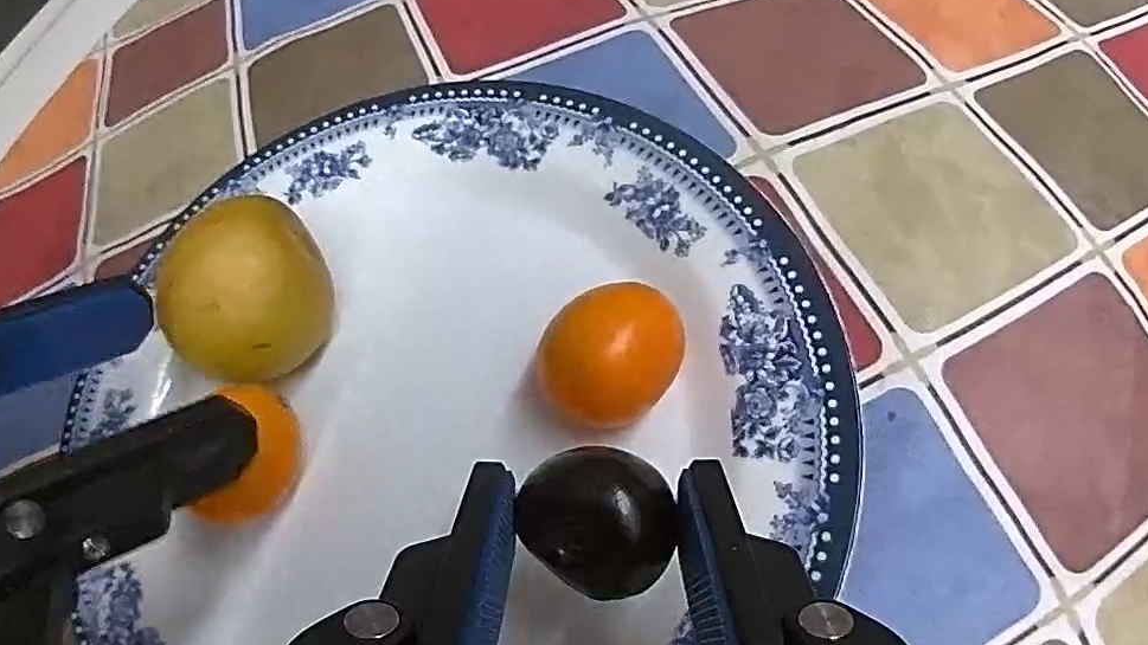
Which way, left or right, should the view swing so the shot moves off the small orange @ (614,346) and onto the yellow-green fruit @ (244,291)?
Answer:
left
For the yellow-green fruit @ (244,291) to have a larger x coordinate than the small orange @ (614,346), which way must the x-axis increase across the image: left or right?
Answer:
left
